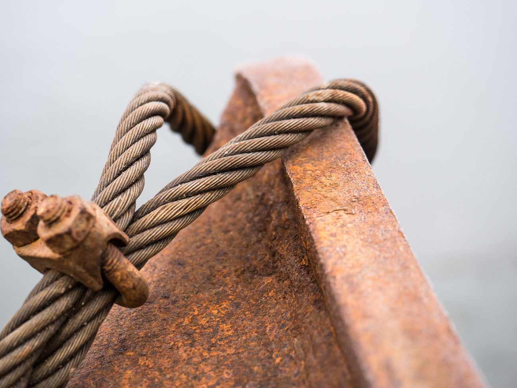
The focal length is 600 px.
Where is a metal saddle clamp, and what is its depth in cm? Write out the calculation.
Pixel: (71, 241)
Endpoints: (2, 200), (148, 288)
Size in the image = √((148 − 2)² + (288 − 200)²) = 170 px
Physical size ≈ 7.1 cm
Distance from the camera = focal length × physical size ÷ size in the image = 600 × 7.1 ÷ 170 = 25.1 cm
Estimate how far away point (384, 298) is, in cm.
23.8
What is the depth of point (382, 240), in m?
0.26
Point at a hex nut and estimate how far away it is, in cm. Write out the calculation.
Pixel: (64, 222)
Endpoints: (45, 242), (84, 201)
Size in the image = √((84 − 45)² + (242 − 201)²) = 57 px
Physical size ≈ 2.3 cm
Distance from the camera = focal length × physical size ÷ size in the image = 600 × 2.3 ÷ 57 = 24.2 cm
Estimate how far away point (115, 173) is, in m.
0.29
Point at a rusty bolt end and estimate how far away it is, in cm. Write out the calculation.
Pixel: (14, 205)
Endpoints: (6, 219), (23, 193)
Size in the image = √((23 − 6)² + (219 − 193)²) = 31 px
Physical size ≈ 1.3 cm
Distance from the camera = focal length × physical size ÷ size in the image = 600 × 1.3 ÷ 31 = 25.2 cm
